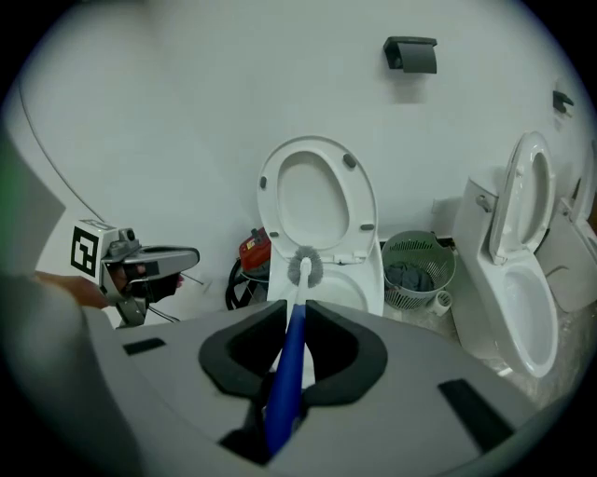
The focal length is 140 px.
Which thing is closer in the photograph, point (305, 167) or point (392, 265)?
point (305, 167)

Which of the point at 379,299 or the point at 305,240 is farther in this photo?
the point at 305,240

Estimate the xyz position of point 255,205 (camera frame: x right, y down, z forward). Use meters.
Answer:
(-0.305, -0.208, 0.976)

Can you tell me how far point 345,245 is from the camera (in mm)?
453

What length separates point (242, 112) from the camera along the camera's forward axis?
54.5 centimetres

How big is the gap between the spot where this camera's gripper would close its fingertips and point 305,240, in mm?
397

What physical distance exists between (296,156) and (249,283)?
3.057ft

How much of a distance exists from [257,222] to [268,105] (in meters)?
0.793

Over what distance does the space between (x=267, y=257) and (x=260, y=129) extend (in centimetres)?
65.8

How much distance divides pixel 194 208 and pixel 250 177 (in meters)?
0.384

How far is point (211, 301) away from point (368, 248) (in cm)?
89.8

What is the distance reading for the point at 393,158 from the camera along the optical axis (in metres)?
0.526

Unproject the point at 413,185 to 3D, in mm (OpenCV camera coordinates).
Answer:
(584, -245, 571)

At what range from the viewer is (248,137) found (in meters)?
0.637

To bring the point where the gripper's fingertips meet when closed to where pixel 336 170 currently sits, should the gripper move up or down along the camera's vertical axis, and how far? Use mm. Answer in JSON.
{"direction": "up", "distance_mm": 218}

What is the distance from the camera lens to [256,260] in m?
0.721

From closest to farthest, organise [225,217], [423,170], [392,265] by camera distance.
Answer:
[423,170]
[392,265]
[225,217]

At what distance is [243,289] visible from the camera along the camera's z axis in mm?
960

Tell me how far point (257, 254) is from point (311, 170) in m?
0.506

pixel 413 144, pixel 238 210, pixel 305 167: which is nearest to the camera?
pixel 305 167

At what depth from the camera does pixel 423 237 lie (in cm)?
59.3

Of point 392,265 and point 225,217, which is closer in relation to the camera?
point 392,265

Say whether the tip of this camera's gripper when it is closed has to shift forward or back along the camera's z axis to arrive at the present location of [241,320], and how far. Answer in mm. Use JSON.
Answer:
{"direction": "back", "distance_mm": 37}

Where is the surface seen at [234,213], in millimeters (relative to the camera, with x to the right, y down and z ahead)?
(-465, -152, 983)

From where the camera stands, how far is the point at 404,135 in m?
0.439

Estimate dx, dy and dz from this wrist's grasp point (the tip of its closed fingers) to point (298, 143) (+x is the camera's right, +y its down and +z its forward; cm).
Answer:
(1.1, -29.9, 23.3)

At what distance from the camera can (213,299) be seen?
0.751 metres
